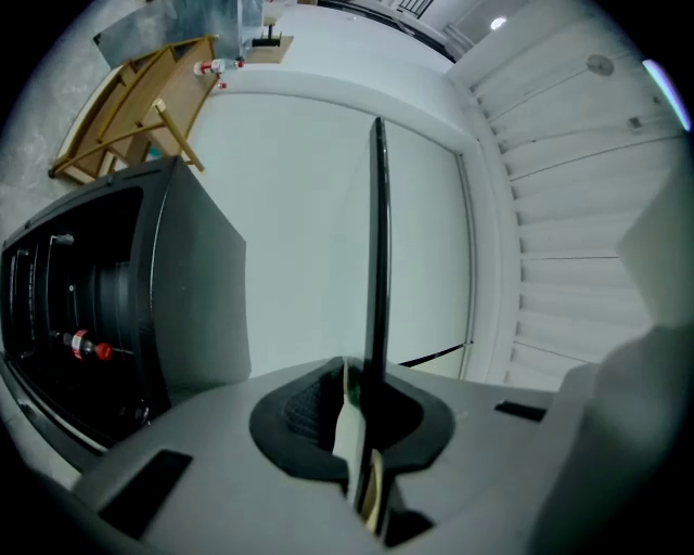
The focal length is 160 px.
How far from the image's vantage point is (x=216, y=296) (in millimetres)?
252

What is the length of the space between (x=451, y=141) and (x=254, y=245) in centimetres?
176.6

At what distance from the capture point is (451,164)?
1169 millimetres

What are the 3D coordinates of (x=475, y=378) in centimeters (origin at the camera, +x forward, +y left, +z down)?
(113.5, -119.1, 95.0)

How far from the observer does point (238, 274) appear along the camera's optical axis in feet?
1.24

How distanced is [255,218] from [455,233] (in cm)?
140.4

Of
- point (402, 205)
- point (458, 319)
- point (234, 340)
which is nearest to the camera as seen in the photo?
point (234, 340)

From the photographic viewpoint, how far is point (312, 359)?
2.727ft

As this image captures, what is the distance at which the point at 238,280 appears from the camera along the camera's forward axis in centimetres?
37.7

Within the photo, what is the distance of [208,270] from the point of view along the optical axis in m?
0.22

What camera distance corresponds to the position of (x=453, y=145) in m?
1.10

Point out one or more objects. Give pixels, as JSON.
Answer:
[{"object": "fridge", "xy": [119, 292]}]

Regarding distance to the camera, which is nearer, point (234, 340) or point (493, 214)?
point (234, 340)

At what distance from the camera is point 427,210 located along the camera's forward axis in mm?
1055

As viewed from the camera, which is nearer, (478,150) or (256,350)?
(256,350)

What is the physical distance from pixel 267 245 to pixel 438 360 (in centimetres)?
144.3

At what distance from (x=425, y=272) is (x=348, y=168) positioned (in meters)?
0.83

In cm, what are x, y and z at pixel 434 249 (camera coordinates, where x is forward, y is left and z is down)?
(107.6, -62.2, -19.0)
